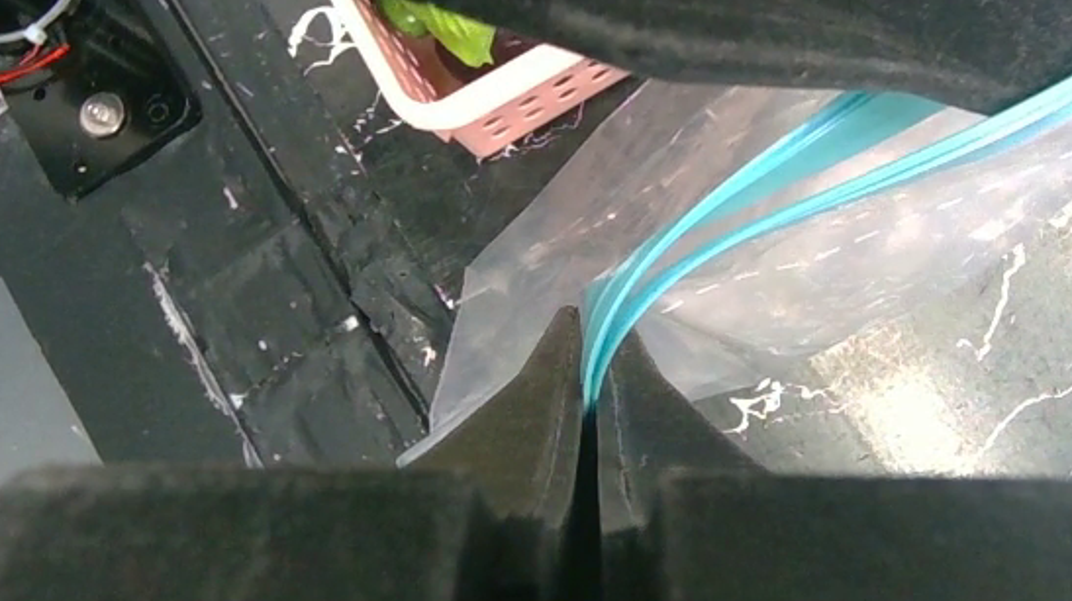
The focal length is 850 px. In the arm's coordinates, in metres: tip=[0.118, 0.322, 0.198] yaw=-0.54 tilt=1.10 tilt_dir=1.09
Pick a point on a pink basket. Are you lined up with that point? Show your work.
Pink basket: at (481, 110)
Spot straight below the gripper: (642, 371)
Offset right in the image ≈ -0.044 m
Offset up in the image ≈ 0.076 m
Image right, in the arm's axes = (cos(yaw), sin(yaw)) = (cos(-0.54), sin(-0.54)) = (0.858, -0.514)
Image up, in the arm's axes = (-sin(yaw), cos(yaw)) = (0.514, 0.858)
Move = offset right × image right + offset up × image up = -0.044 × (0.858, -0.514) + 0.076 × (0.514, 0.858) = (0.001, 0.088) m
New position = tip + move = (0.118, 0.322) + (0.001, 0.088) = (0.119, 0.410) m
Distance to move = √(0.001² + 0.088²) = 0.088 m
Lined up (within 0.02 m)? 0.088 ≥ 0.02, so no
